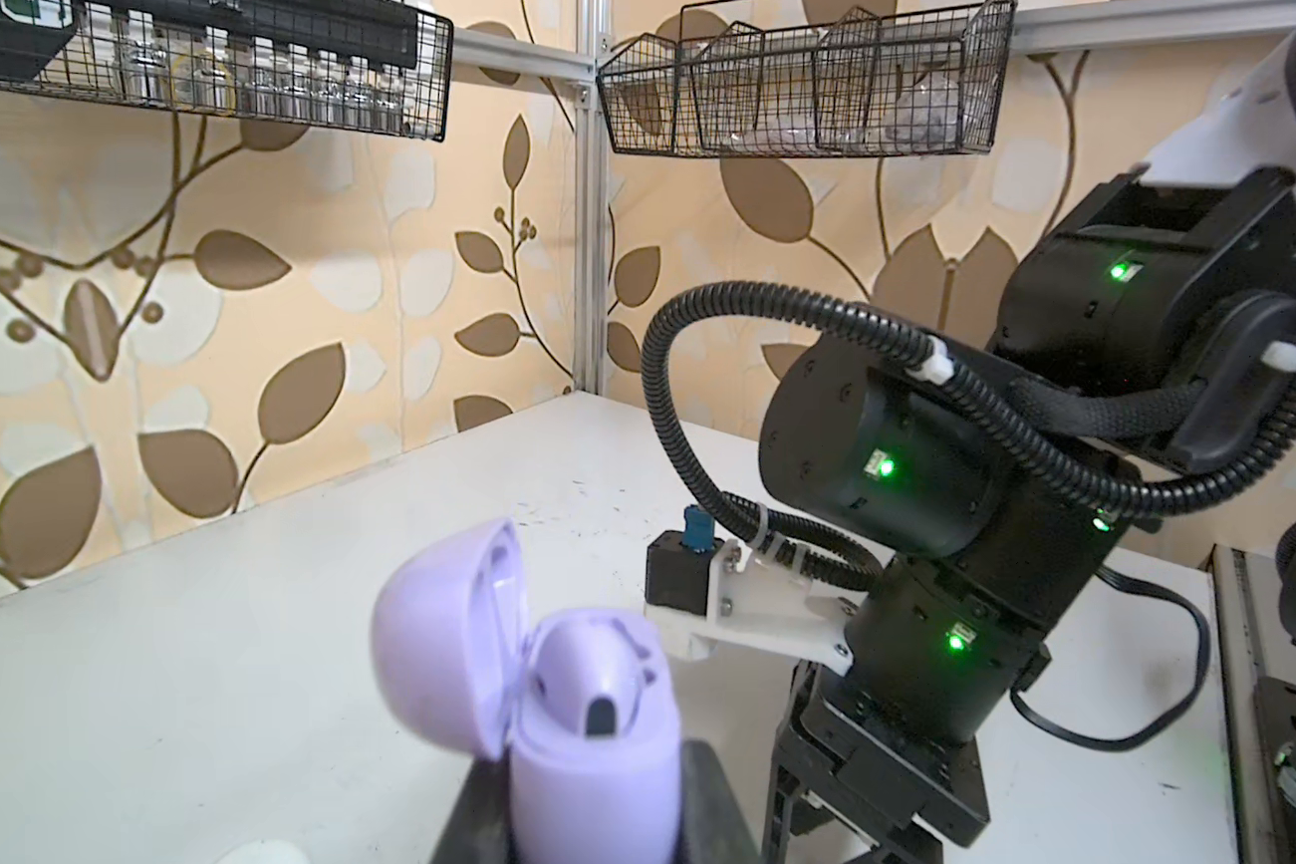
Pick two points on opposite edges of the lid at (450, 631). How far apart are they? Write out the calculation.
Actual span: about 1.9 cm
Opposite edges: (373, 621), (523, 642)
Apparent span = sqrt((523 - 373)^2 + (642 - 621)^2) = 151 px
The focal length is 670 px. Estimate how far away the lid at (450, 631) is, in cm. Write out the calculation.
Distance = focal length * actual span / apparent span = 670 * 1.9 / 151 = 8.4 cm
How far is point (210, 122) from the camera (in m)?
0.567
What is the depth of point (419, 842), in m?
0.319
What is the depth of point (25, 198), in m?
0.485
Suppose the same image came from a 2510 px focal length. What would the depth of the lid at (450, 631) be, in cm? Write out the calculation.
Distance = focal length * actual span / apparent span = 2510 * 1.9 / 151 = 31.6 cm
